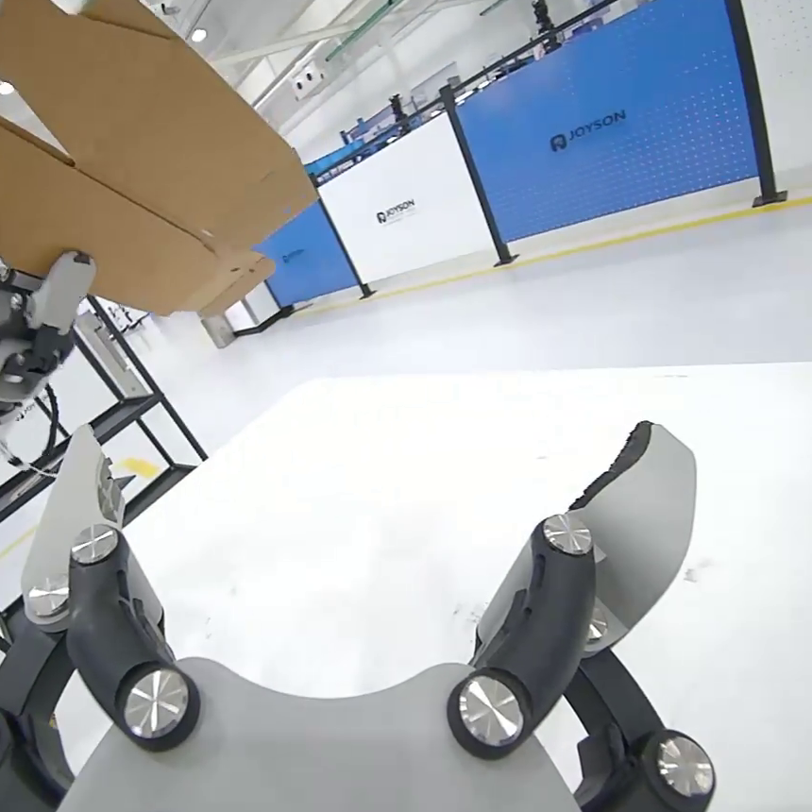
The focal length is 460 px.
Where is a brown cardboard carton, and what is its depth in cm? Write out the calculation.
Pixel: (137, 109)
Endpoints: (84, 170), (198, 56)
Apparent span = sqrt((198 - 84)**2 + (170 - 56)**2) = 161 px
Real span ~ 7.7 cm
Depth = focal length * real span / apparent span = 460 * 7.7 / 161 = 22.0 cm
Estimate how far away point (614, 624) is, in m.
0.081
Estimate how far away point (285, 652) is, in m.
0.363
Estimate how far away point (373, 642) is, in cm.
33.3
